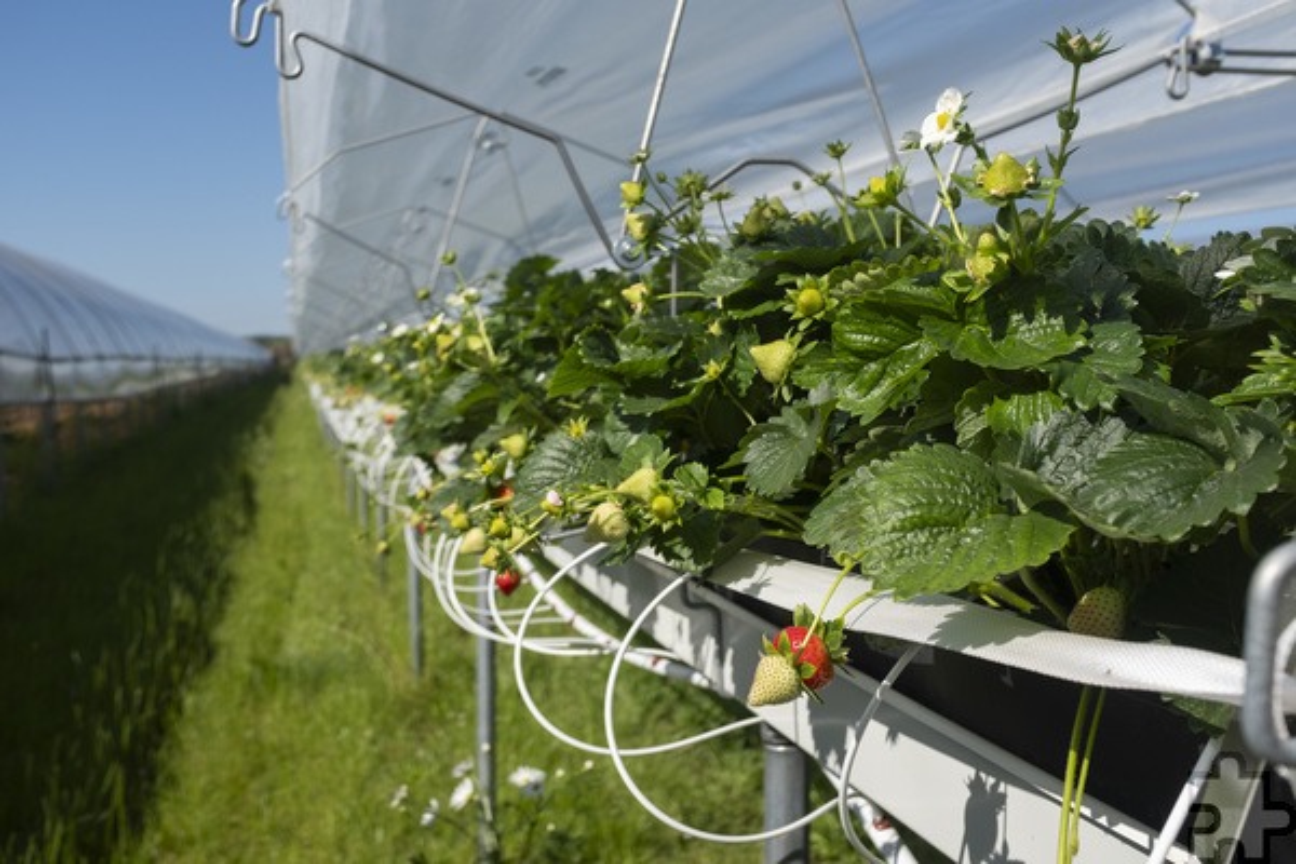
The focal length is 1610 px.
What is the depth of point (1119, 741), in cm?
65.8
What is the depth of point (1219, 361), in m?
0.718
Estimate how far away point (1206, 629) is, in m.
0.613
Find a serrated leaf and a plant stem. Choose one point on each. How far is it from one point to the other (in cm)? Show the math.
Serrated leaf: pixel (1148, 474), depth ≈ 58.9 cm
Plant stem: pixel (1085, 772), depth ≈ 62.5 cm
Difference in the image plane ≈ 11.7 cm
Depth difference = 62.5 − 58.9 = 3.6 cm
Straight-line distance = √(difference in the image plane² + depth difference²) = √(11.7² + 3.6²) = 12.2 cm
